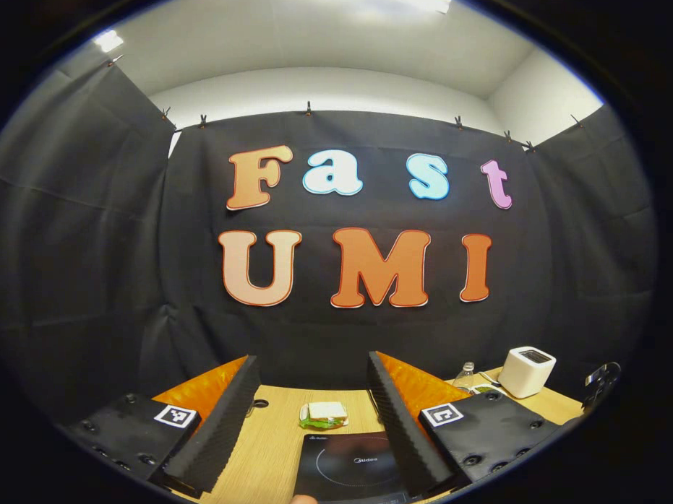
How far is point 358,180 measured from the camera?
899 mm

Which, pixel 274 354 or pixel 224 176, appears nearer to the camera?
pixel 274 354

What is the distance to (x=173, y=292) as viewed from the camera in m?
0.738

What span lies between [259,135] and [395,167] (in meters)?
0.667

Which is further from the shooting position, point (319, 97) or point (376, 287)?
point (319, 97)

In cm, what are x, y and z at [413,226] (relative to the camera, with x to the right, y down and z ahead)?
(30.0, -11.2, 86.1)

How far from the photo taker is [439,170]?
916 mm

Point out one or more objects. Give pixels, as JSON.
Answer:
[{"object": "cooktop", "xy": [351, 463]}]

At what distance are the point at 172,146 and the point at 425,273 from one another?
1391 millimetres

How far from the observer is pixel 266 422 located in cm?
46.4

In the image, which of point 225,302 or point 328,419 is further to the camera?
point 225,302

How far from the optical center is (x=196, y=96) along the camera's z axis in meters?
0.934

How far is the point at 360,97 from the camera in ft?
3.416

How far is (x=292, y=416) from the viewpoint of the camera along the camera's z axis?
0.516m

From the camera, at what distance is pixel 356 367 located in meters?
0.775

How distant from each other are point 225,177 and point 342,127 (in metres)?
0.613

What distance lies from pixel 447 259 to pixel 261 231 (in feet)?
2.427

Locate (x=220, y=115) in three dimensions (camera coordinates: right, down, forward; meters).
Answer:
(-0.642, -0.913, 0.996)
